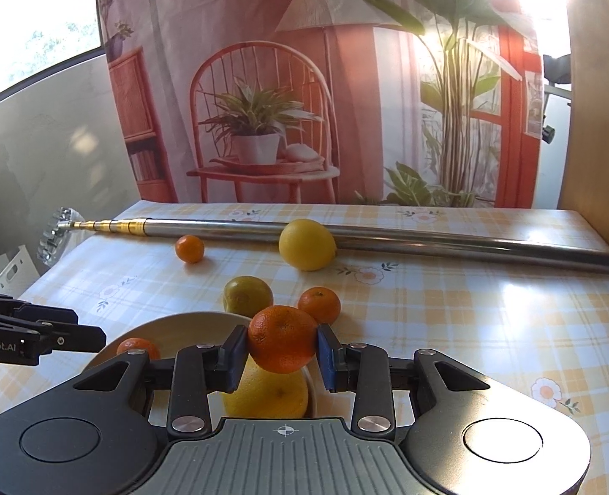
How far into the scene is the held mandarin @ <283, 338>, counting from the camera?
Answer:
Maybe 0.122 meters.
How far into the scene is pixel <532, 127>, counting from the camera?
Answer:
Maybe 0.526 meters.
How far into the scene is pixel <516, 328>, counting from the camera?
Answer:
Maybe 0.237 meters.
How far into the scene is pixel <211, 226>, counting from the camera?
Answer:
Maybe 0.421 meters.
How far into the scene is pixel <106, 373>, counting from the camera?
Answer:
Maybe 0.067 meters.
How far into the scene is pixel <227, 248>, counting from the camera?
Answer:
Maybe 0.412 meters.
